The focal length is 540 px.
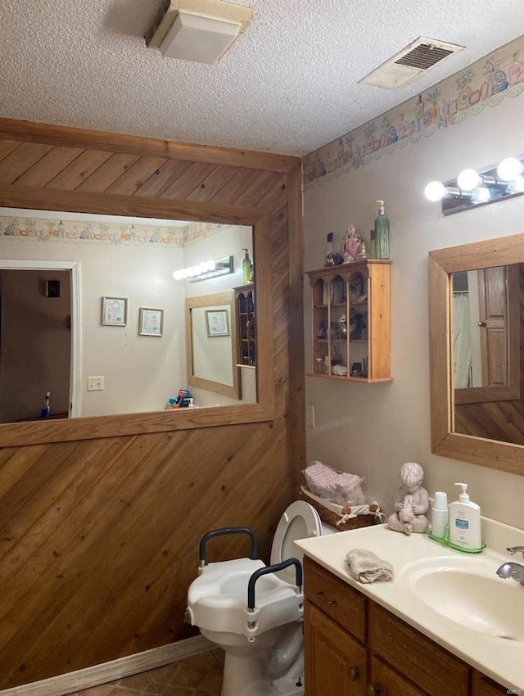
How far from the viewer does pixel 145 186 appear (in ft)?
8.47

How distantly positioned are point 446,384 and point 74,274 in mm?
1692

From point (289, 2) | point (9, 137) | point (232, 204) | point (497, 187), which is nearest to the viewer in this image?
point (289, 2)

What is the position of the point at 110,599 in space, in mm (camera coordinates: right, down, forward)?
(-712, 1180, 2541)

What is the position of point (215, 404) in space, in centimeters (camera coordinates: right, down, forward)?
(-23, 29, 275)

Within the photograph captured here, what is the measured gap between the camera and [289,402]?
293cm

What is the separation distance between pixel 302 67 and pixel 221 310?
124 centimetres

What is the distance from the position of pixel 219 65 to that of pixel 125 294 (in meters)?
1.15

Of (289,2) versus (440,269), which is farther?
(440,269)

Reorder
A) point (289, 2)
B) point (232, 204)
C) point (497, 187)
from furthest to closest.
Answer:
point (232, 204)
point (497, 187)
point (289, 2)

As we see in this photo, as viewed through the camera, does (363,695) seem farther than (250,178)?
No

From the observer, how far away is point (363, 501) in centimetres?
241

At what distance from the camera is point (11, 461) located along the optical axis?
7.72ft

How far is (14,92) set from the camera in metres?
2.04

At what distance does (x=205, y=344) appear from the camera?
8.99ft

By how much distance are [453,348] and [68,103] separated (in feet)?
5.81

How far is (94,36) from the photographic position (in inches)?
65.5

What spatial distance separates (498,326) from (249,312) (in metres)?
1.33

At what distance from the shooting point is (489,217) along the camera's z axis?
6.01ft

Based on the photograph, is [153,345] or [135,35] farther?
[153,345]

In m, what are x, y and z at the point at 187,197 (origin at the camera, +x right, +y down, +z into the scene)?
(-0.37, -0.74, 2.67)

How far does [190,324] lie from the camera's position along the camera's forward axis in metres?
2.72

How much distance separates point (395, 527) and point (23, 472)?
5.21 feet
